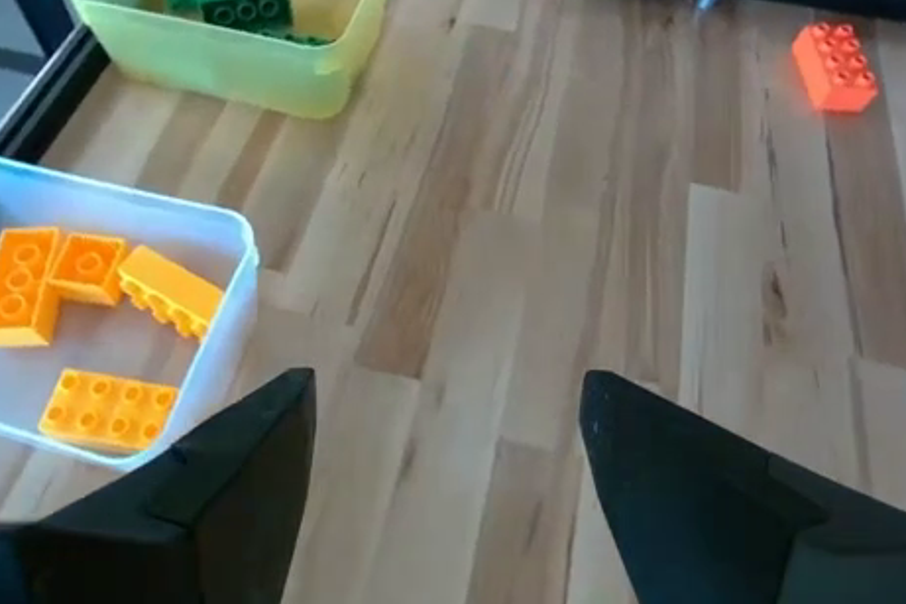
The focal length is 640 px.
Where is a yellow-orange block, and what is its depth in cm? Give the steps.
Position in the image: (166, 288)
Edges: (154, 315), (180, 268)
Size in pixels = √((180 - 154)² + (315 - 268)²) = 54 px
Real size ≈ 2.8 cm
Distance = focal length · real size / size in pixels = 640 · 2.8 / 54 = 33.2 cm
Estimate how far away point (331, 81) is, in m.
0.392
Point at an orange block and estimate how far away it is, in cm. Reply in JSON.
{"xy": [842, 87], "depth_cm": 41.5}
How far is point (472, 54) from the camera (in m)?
0.456
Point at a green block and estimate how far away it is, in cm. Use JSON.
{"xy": [244, 2], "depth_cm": 44.2}
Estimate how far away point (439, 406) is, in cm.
32.6
